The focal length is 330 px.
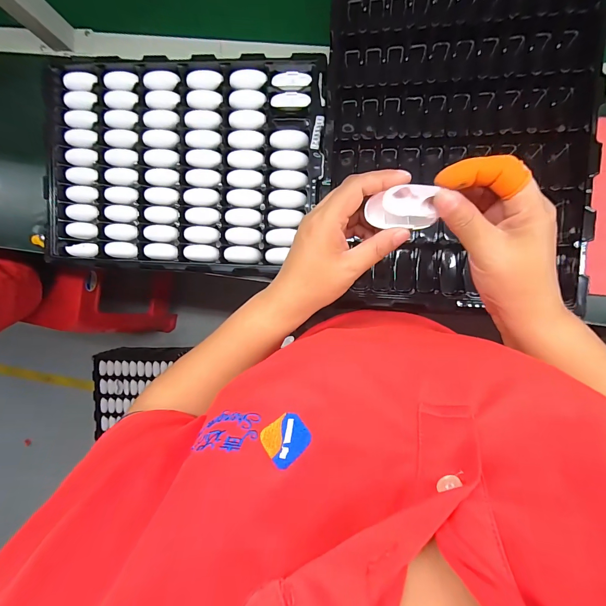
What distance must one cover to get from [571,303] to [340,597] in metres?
0.445

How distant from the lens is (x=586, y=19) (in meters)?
0.401

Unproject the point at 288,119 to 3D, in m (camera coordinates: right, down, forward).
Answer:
(-0.024, -0.303, 0.540)

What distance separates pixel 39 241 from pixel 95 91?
11.05 inches

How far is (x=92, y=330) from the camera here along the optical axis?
1054mm

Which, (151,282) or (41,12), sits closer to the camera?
(41,12)

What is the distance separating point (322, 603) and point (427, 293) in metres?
0.411

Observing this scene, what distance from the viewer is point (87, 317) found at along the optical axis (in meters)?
0.987

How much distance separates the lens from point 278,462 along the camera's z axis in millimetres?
163

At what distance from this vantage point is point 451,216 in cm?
24.3

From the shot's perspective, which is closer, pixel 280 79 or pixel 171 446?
pixel 171 446

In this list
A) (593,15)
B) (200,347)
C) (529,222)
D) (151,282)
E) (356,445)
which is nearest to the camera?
(356,445)

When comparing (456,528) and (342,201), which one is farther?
(342,201)

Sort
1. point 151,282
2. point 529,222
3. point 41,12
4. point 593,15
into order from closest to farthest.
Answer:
point 529,222 → point 593,15 → point 41,12 → point 151,282

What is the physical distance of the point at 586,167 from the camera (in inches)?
15.62

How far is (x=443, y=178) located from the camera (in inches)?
9.38

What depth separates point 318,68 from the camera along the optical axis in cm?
49.2

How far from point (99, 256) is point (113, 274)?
50.4cm

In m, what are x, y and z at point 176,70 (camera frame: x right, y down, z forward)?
(-0.205, -0.377, 0.528)

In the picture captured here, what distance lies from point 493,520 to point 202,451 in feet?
0.450

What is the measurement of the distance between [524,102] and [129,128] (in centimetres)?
59.6

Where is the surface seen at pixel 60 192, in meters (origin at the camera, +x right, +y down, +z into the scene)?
(-0.411, -0.188, 0.553)

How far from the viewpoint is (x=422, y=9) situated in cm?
48.0
